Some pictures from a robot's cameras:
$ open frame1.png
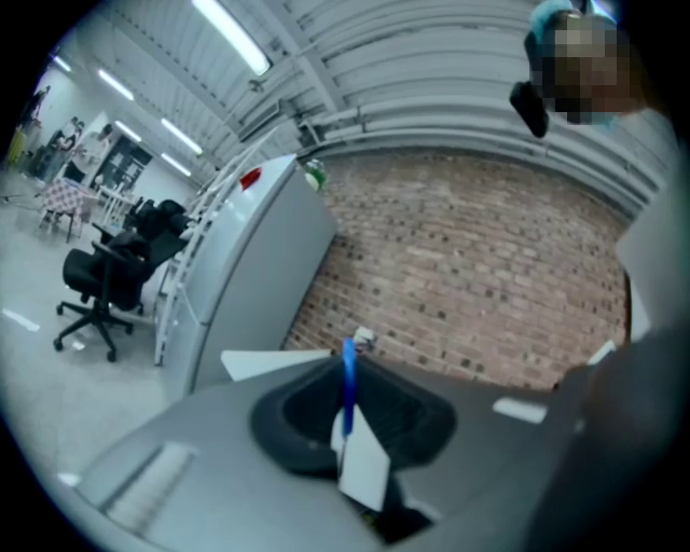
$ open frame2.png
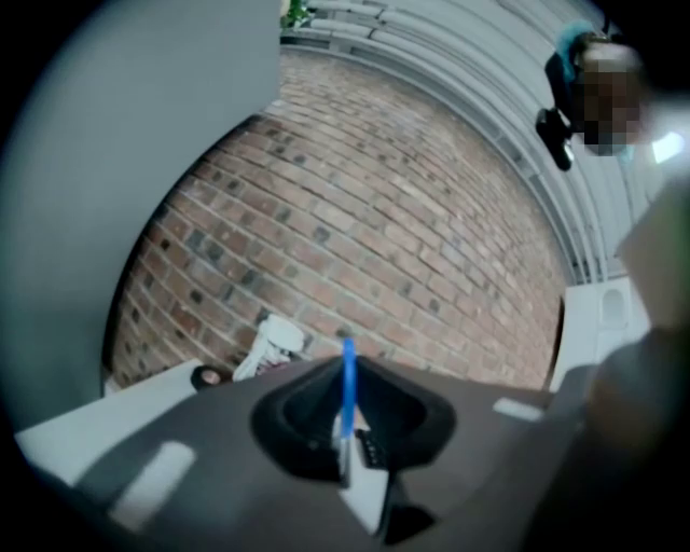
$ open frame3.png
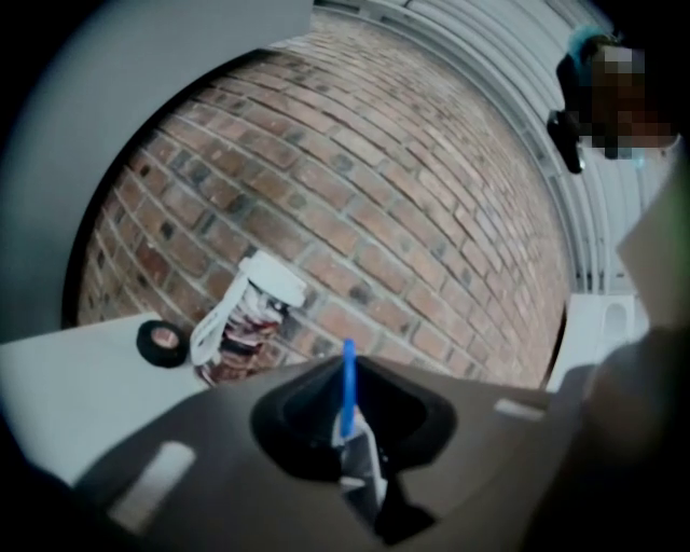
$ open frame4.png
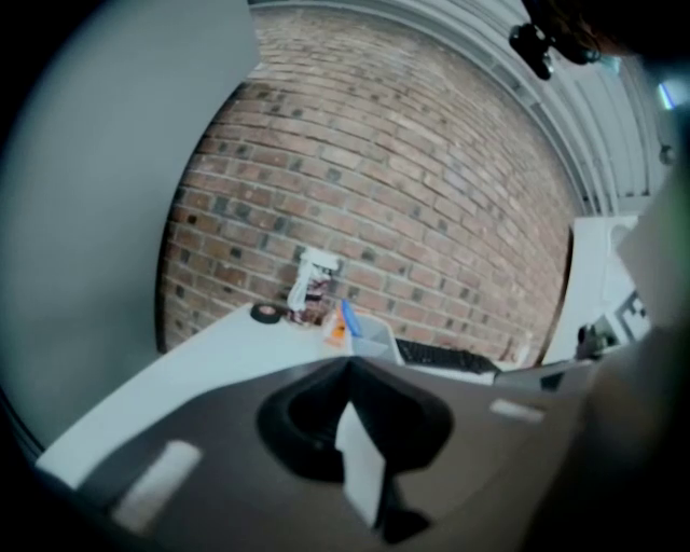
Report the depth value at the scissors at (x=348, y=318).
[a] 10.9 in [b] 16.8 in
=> a
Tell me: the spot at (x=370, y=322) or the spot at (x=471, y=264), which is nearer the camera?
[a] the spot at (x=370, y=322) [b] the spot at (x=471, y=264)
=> a
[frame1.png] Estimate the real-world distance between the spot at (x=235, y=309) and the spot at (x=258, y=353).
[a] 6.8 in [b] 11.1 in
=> b
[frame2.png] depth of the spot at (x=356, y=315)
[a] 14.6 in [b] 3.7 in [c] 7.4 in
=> a
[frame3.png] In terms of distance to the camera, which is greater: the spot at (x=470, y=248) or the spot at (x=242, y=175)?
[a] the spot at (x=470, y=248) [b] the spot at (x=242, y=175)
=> a
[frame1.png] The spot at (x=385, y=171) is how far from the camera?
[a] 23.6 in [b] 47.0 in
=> b
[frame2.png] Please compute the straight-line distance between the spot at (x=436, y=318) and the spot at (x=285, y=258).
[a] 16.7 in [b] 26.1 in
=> a
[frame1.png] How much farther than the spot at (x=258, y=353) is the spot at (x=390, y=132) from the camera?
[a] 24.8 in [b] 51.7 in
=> a
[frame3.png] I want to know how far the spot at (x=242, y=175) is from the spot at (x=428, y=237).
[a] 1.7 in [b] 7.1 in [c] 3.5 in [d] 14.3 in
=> d
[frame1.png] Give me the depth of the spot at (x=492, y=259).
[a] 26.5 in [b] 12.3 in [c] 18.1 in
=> a
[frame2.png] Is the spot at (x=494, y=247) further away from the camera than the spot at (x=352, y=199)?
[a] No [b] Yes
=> b
